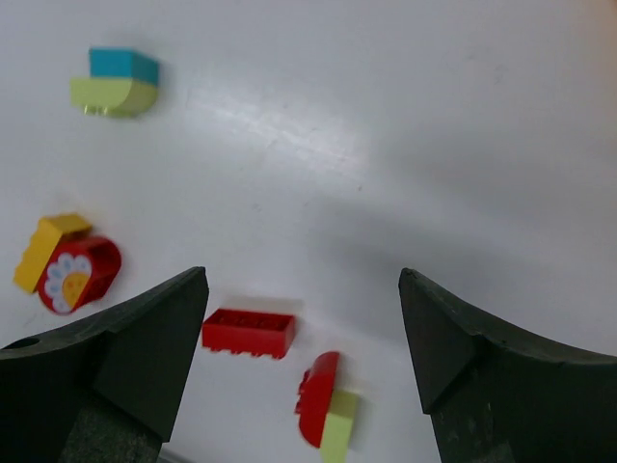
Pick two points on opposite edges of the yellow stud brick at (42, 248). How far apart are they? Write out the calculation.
Real size ≈ 7.0 cm
Edges: (13, 281), (75, 214)
Size in pixels = √((75 − 13)² + (281 − 214)²) = 91 px
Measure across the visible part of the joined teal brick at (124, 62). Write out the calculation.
Real size ≈ 1.9 cm
Edges: (122, 78), (126, 48)
Size in pixels = √((126 − 122)² + (78 − 48)²) = 30 px
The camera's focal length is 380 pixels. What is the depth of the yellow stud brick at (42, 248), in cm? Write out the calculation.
Depth = focal length × real size / size in pixels = 380 × 7.0 / 91 = 29.2 cm
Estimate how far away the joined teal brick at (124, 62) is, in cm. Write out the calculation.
Depth = focal length × real size / size in pixels = 380 × 1.9 / 30 = 24.1 cm
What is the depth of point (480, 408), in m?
0.076
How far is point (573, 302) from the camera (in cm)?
25.8
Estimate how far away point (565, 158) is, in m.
0.243
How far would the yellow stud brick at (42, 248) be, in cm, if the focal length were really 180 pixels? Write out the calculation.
Depth = focal length × real size / size in pixels = 180 × 7.0 / 91 = 13.8 cm
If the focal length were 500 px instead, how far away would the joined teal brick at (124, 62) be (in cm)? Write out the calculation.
Depth = focal length × real size / size in pixels = 500 × 1.9 / 30 = 31.7 cm
